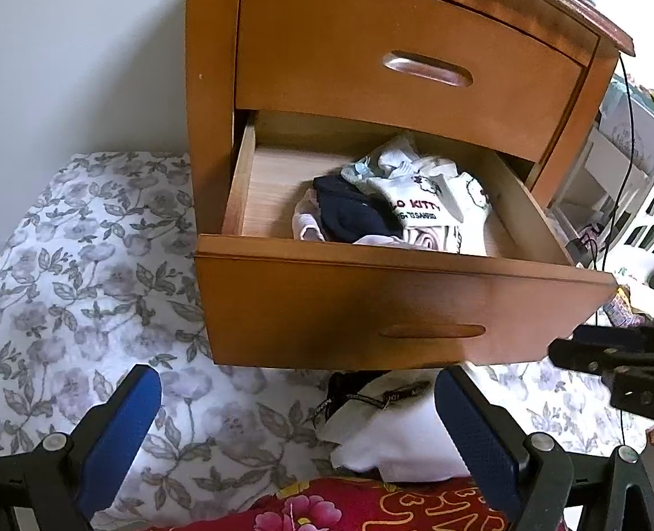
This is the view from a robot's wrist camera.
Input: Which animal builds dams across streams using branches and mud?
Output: The beaver builds dams from branches and mud.
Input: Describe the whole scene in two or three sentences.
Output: A wooden drawer unit sits on a grey and white floral cloth, with its upper drawer closed and its lower one open with some white and dark clothes inside. In front of it are a white item with a dark zipper and a red fabric with a pink flower and gold patterns. Black grippers with blue pads show at the edges, and some clutter is visible on the right.
Input: Estimate depth: the top drawer @ column 411, row 49. Measure in centimetres. Leave out the unit.
Output: 28.5
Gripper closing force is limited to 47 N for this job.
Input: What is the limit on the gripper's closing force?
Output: The closing force is limited to 47 N.
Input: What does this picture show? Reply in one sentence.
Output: A brown wooden drawer unit stands on flowered fabric with its lower drawer pulled open, showing folded clothes inside, while gripper jaws with blue pads reach in from the sides.
Input: Is the point at column 438, row 337 set back farther from the camera than the point at column 470, row 198? Write 1 for yes and 0 for no.
Output: 0
